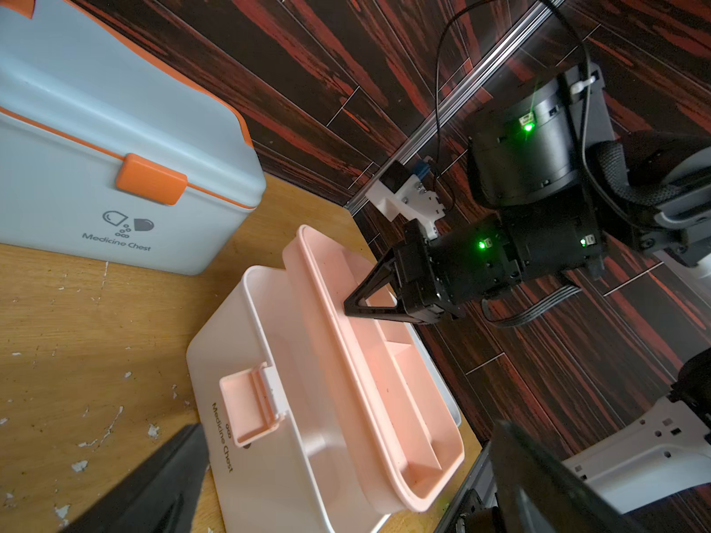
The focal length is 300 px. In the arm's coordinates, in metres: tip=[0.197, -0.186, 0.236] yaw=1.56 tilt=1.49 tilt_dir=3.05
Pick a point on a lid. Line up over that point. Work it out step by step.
Lid: pixel (49, 65)
Where the gripper would land: below the image
Error right in the image: about -0.205 m
Error up in the image: about 0.187 m
Image right, in the arm's axes = (cos(yaw), sin(yaw)) = (cos(1.56), sin(1.56)) = (0.011, 1.000)
Image up, in the arm's axes = (-sin(yaw), cos(yaw)) = (-1.000, 0.011)
Move = error right * image right + error up * image up = -0.205 * (0.011, 1.000) + 0.187 * (-1.000, 0.011) = (-0.189, -0.203) m
New position = tip + move = (0.197, -0.186) + (-0.189, -0.203) = (0.008, -0.389) m
Length of the move = sqrt((-0.189)^2 + (-0.203)^2) = 0.277 m
Lined up before the move (within 0.02 m)? 0.277 >= 0.02, so no
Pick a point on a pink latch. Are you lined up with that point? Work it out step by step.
Pink latch: pixel (251, 389)
Where the gripper would land: below the image
Error right in the image: about 0.018 m
Error up in the image: about 0.087 m
Image right, in the arm's axes = (cos(yaw), sin(yaw)) = (cos(1.56), sin(1.56)) = (0.011, 1.000)
Image up, in the arm's axes = (-sin(yaw), cos(yaw)) = (-1.000, 0.011)
Move = error right * image right + error up * image up = 0.018 * (0.011, 1.000) + 0.087 * (-1.000, 0.011) = (-0.087, 0.019) m
New position = tip + move = (0.197, -0.186) + (-0.087, 0.019) = (0.110, -0.167) m
Length of the move = sqrt((-0.087)^2 + 0.019^2) = 0.089 m
Lined up (within 0.02 m)? 0.089 >= 0.02, so no
